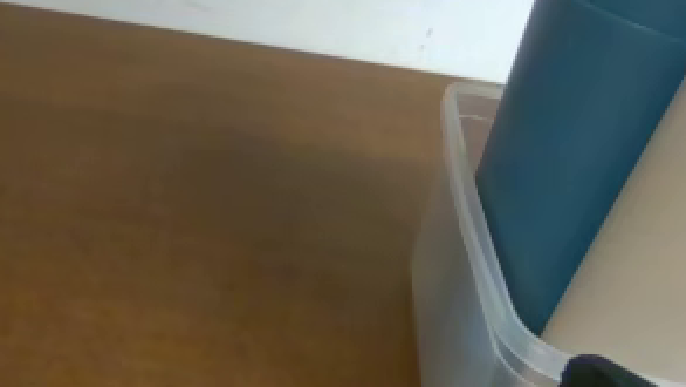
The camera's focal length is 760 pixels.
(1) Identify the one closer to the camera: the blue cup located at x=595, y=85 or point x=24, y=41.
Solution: The blue cup located at x=595, y=85.
